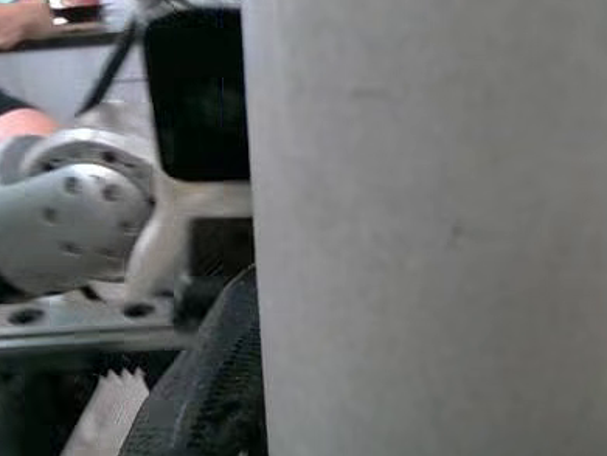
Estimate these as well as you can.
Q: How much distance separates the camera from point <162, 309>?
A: 6.0 inches
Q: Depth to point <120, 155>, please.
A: 8.2 inches
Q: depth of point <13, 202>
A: 8.2 inches
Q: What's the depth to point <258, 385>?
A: 2.6 inches
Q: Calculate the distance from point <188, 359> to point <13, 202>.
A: 6.3 inches
